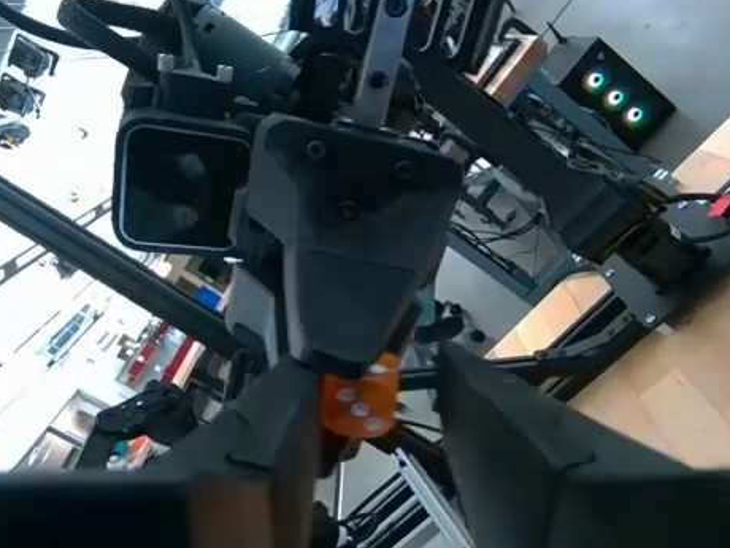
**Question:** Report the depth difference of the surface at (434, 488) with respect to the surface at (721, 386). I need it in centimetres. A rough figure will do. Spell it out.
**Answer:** sixteen centimetres

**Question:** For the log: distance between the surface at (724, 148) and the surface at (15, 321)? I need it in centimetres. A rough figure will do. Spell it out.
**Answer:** five hundred thirty centimetres

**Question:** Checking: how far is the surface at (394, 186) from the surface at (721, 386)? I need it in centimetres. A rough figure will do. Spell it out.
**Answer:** forty-five centimetres

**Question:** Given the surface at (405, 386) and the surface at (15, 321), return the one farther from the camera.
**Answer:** the surface at (15, 321)

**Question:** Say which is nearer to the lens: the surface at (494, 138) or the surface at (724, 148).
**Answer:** the surface at (494, 138)

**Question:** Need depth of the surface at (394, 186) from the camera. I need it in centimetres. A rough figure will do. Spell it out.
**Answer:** fifteen centimetres

